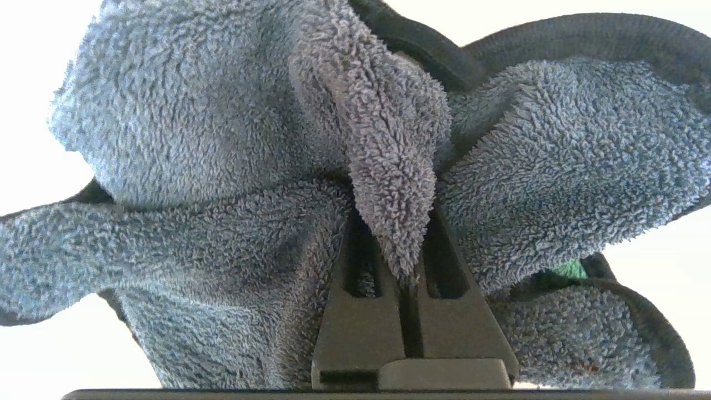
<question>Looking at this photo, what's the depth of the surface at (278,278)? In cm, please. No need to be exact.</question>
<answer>12</answer>
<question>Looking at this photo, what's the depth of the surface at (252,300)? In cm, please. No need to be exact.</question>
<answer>12</answer>
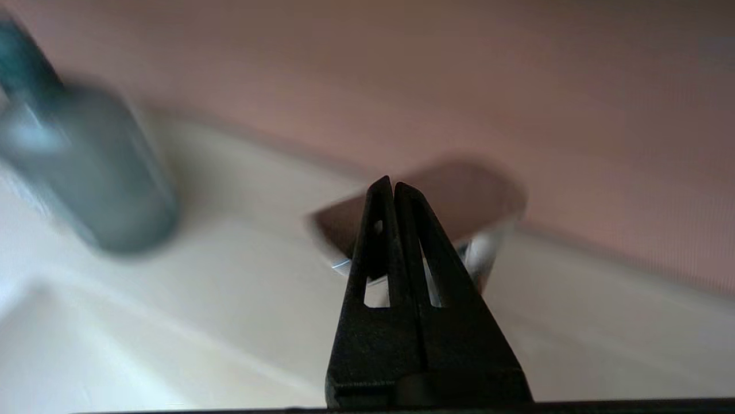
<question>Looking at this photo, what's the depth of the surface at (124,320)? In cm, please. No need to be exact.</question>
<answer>29</answer>
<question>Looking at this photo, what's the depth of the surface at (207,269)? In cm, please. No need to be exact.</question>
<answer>29</answer>
